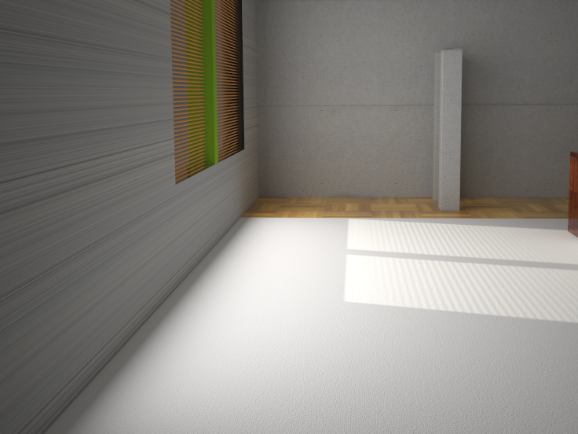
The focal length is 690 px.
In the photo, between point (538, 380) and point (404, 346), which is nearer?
point (538, 380)

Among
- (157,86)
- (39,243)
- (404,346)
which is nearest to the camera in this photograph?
(39,243)

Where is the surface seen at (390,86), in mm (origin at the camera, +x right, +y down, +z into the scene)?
(1192, -1522, 8012)

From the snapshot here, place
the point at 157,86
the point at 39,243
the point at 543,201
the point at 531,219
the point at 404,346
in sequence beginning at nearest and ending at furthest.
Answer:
the point at 39,243
the point at 404,346
the point at 157,86
the point at 531,219
the point at 543,201

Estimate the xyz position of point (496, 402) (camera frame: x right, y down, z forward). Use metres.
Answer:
(0.84, 0.75, 2.83)

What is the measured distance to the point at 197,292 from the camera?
4438 mm

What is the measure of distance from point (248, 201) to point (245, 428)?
4.97 meters

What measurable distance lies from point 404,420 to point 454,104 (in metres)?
4.93

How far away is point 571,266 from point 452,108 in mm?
2630

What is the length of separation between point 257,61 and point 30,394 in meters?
6.07

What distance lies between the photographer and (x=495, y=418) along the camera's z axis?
2.70 metres

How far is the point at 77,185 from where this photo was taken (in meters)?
2.91

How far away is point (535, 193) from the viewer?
807 centimetres

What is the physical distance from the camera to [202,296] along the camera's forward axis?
14.3 ft

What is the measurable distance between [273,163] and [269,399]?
5.57m

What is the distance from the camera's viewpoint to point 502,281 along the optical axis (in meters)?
4.57

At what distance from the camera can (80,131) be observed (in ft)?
9.61

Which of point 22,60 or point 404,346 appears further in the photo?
point 404,346

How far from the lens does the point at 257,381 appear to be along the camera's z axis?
3.09 metres

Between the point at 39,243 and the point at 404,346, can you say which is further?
the point at 404,346

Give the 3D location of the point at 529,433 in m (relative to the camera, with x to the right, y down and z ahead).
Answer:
(0.88, 0.79, 2.58)

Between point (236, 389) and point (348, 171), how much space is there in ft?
17.9

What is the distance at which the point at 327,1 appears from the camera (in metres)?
7.91
